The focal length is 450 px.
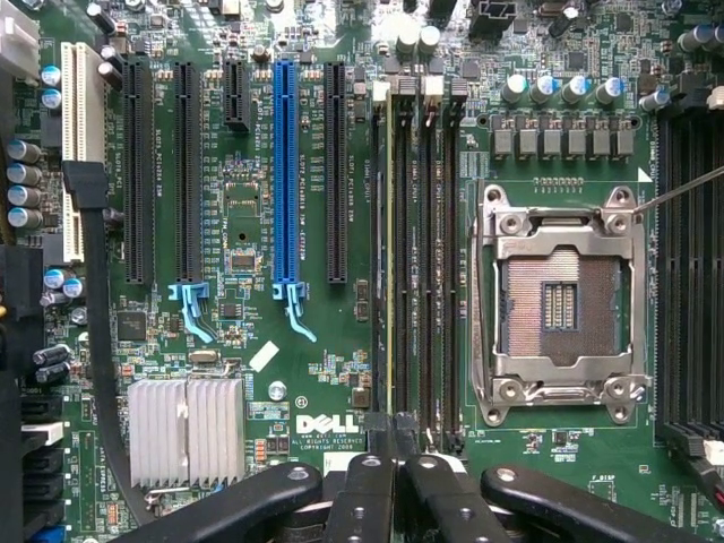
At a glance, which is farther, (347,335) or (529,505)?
(347,335)

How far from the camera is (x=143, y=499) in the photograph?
185 millimetres

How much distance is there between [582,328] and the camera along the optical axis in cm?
19.1

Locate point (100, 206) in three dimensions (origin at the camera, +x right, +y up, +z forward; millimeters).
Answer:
(-101, 27, 171)

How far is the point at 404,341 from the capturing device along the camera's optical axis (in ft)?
0.621

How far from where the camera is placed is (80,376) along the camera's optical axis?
18.9 centimetres

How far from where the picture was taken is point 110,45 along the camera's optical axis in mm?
177

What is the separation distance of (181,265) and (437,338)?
0.111 meters

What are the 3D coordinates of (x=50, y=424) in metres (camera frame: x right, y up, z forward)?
(-0.131, -0.062, 0.186)

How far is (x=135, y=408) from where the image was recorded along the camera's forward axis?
0.179m

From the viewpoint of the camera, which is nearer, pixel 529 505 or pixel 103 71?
pixel 529 505

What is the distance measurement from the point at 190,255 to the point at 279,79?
0.080 m

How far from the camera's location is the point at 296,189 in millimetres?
186

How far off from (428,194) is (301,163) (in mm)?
56

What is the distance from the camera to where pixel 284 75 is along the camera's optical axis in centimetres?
18.2

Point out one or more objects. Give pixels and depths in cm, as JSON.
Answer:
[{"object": "processor socket", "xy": [560, 299], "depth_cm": 19.2}, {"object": "ram", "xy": [390, 250], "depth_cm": 18.5}]

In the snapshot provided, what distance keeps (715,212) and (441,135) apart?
0.403 ft
